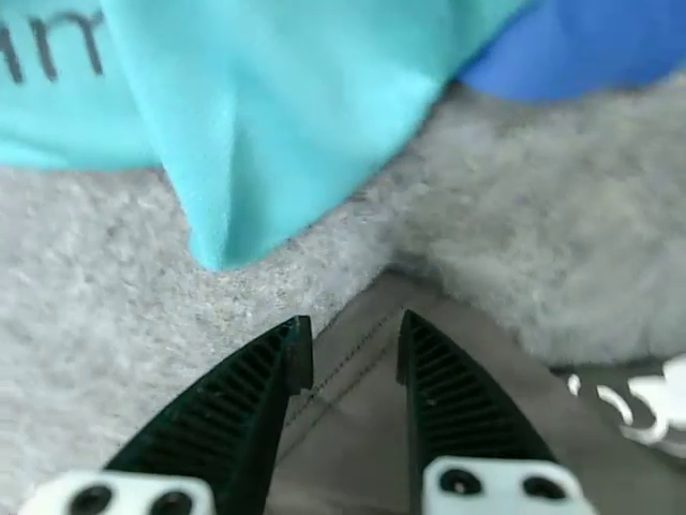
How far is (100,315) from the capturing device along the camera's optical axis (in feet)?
0.570

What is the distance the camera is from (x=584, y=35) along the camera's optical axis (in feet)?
0.386

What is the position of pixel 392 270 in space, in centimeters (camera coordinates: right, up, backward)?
(2.1, -0.7, -16.2)

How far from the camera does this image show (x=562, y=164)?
0.477ft

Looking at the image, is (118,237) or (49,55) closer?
(49,55)

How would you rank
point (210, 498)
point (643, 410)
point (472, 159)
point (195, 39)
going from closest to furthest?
point (210, 498)
point (195, 39)
point (472, 159)
point (643, 410)

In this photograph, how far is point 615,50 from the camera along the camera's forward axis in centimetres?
12.0

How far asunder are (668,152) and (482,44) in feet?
0.228

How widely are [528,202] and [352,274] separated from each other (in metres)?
0.059

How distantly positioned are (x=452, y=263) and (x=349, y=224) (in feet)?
0.124

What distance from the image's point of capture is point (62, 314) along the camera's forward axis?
0.174m

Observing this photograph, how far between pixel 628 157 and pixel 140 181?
0.144 metres

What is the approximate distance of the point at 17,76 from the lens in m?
0.130

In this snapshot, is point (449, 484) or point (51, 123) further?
point (51, 123)

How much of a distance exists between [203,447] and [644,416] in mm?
180

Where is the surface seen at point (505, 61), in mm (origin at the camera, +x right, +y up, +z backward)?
(44, 47, -123)

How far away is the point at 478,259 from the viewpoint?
0.161 metres

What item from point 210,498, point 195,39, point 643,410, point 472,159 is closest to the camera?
point 210,498

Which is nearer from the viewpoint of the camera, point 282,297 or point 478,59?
point 478,59

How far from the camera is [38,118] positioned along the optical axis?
0.446 ft

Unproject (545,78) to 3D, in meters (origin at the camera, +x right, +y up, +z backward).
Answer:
(0.055, 0.043, -0.124)

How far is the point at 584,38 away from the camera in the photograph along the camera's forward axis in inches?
4.64

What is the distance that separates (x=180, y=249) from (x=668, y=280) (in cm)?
16.3
